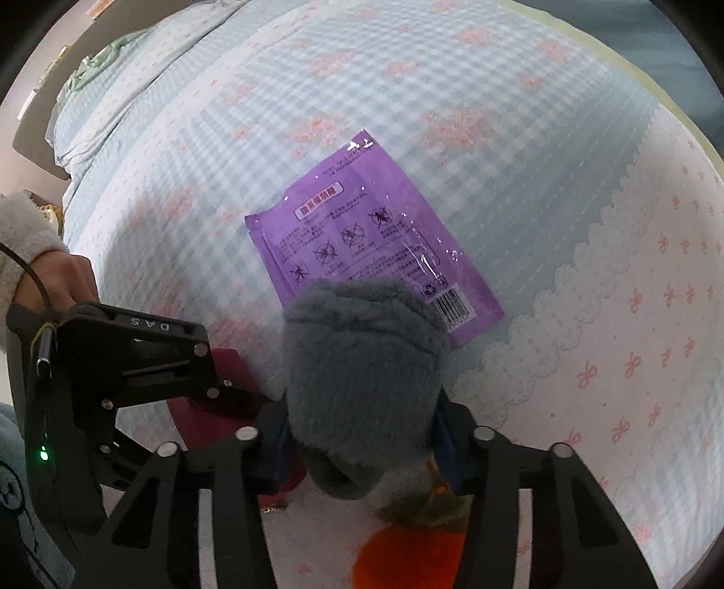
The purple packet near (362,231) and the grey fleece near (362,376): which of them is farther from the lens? Farther: the purple packet
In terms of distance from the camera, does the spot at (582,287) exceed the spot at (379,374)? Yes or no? Yes
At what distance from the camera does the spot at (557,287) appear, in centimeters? Depth: 11.6 centimeters.
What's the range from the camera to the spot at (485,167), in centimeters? Somewhere near 13.4 centimeters.
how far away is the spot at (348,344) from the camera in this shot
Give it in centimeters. I'd say 8.6 centimeters.
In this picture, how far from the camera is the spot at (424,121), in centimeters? Roughly 14.8 centimeters from the viewpoint.
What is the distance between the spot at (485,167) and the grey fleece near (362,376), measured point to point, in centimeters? Looks like 13.4 centimeters.
